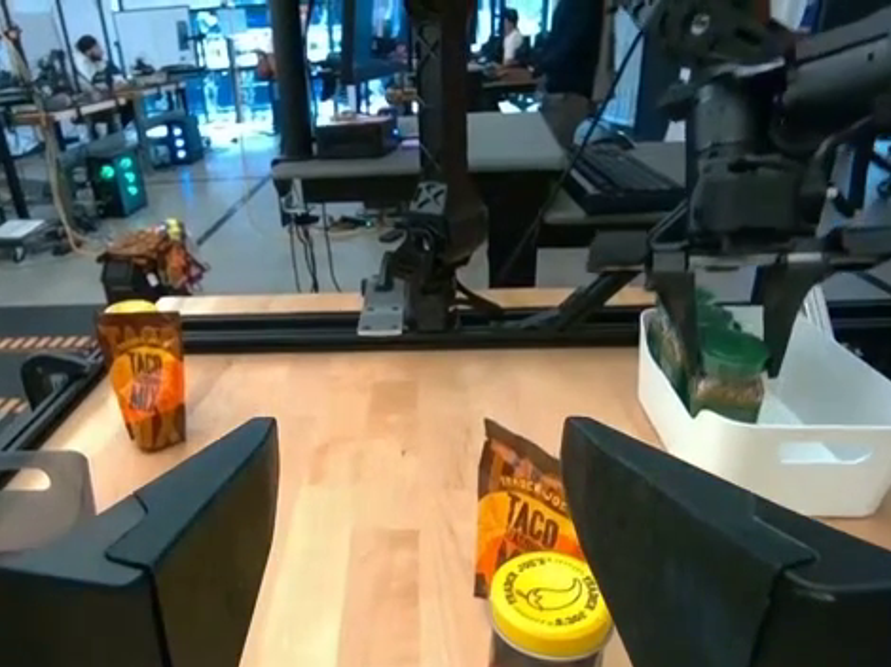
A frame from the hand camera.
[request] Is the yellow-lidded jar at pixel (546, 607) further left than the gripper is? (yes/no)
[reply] No
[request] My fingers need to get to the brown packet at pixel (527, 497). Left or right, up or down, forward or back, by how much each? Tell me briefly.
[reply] Approximately 79 millimetres right, 134 millimetres down and 187 millimetres forward.
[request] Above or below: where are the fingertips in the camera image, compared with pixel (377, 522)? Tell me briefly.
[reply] In the camera image, the fingertips are above pixel (377, 522).
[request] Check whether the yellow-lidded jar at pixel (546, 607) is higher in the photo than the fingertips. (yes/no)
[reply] No.
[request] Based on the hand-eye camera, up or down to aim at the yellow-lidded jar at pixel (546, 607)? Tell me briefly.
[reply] Down, in its own frame.
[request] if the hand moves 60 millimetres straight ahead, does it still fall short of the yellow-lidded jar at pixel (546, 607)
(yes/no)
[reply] Yes
